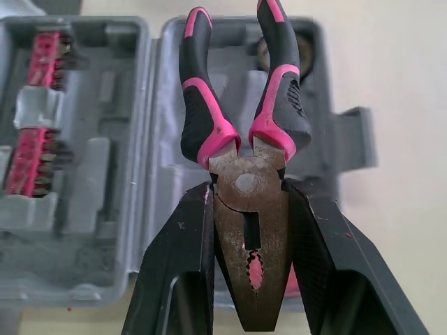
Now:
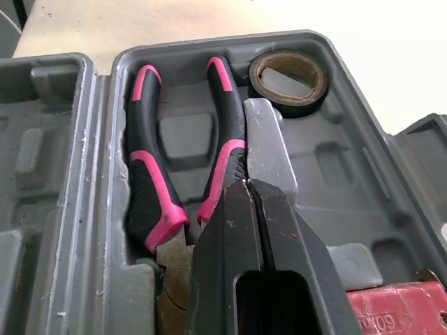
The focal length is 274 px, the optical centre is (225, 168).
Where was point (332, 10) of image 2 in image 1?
out of view
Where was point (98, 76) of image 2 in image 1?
[151, 38]
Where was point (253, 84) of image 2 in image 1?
[259, 59]
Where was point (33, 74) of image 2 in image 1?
[107, 30]
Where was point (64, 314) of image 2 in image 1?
[134, 183]
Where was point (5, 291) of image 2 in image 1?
[103, 168]
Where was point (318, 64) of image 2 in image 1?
[309, 49]
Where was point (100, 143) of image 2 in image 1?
[152, 90]
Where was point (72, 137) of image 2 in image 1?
[136, 84]
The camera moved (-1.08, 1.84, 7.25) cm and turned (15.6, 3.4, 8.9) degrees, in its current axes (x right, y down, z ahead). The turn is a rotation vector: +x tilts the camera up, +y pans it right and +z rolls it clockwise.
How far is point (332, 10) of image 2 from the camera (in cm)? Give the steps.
In image 1: out of view, so can't triangulate
Depth by eye ≈ 19.3 cm
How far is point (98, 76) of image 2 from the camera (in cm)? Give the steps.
In image 1: (151, 38)
Lens distortion: small
With the camera's turn undone = (151, 38) rotated by (-15.6, -3.4, -8.9) degrees = (127, 132)
Parallax in y = 132 − 76 = 56 px
Pixels from centre = 132 − 168 = -36 px
Depth = (focal length × move down − pixels from centre × move ahead) / parallax = (274 × 1.84 − (-36) × 7.25) / 56 = (504.16 − (-261)) / 56 = 765.16 / 56 = 13.7 cm
